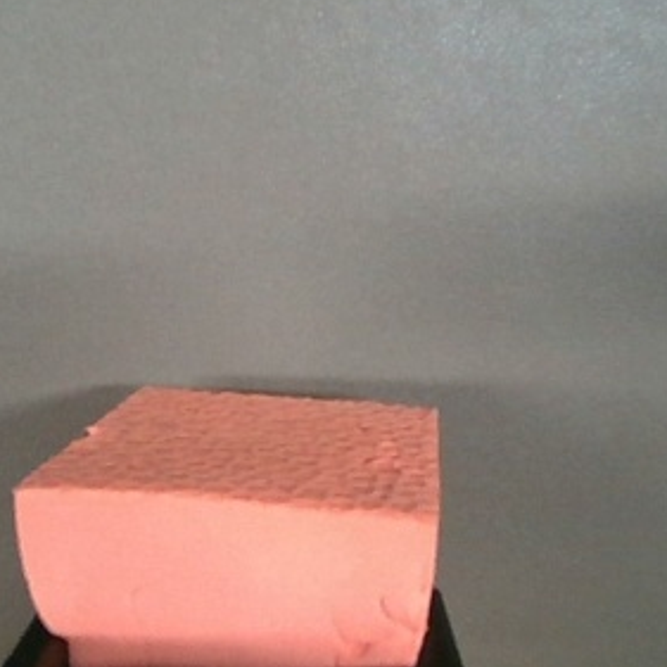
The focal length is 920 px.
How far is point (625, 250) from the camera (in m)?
0.212
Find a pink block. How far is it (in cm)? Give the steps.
Pixel: (231, 547)
Edges: (58, 631), (423, 631)
Size in the image = 423 - 58 = 365 px
Real size ≈ 5.4 cm
Depth = focal length × real size / size in the image = 920 × 5.4 / 365 = 13.6 cm
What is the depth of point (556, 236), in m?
0.210
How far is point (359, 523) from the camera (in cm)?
12.4
